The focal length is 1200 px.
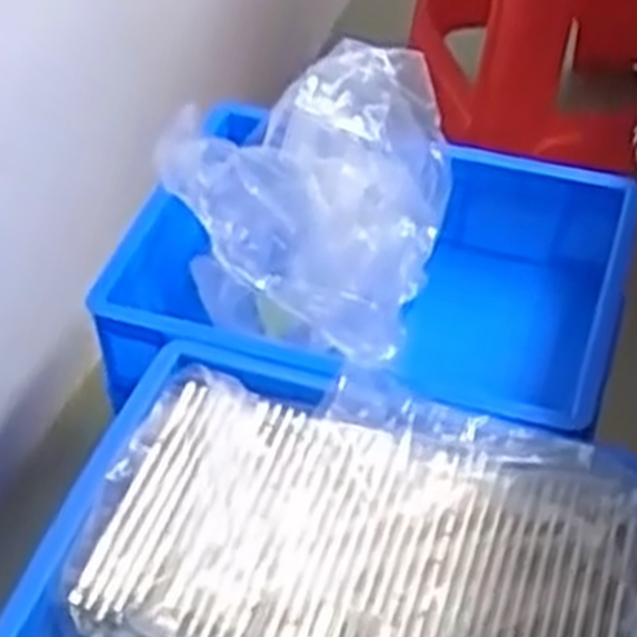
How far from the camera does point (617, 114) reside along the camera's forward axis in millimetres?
1506

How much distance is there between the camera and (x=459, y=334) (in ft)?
4.180

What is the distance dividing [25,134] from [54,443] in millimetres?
394

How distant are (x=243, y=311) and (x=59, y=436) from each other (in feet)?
1.438

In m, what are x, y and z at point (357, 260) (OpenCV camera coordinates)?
(0.033, -0.050, 1.045)

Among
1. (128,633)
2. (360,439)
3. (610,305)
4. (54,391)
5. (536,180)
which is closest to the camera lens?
(128,633)

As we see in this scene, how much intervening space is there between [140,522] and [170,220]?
0.343m

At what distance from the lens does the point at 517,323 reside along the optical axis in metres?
1.239

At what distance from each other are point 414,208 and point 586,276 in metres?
0.231

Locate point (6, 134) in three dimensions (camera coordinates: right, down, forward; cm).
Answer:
(-31.7, -18.6, 121.1)

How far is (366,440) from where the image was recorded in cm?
88.7

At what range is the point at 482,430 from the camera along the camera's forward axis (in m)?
0.882

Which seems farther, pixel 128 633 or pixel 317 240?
pixel 317 240

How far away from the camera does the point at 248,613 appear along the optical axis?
2.601 ft

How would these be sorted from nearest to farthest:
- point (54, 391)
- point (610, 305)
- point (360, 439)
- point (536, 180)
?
point (360, 439), point (610, 305), point (536, 180), point (54, 391)

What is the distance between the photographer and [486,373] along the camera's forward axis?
4.199ft

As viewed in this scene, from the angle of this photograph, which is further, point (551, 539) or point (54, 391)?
point (54, 391)

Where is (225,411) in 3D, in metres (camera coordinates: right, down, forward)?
(-0.071, 0.071, 0.910)

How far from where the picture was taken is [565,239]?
1157 mm

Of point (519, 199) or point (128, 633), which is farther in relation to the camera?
point (519, 199)

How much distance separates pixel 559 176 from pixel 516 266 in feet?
0.411

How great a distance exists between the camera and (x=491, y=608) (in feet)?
2.444

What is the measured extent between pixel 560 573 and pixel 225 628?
0.717 feet
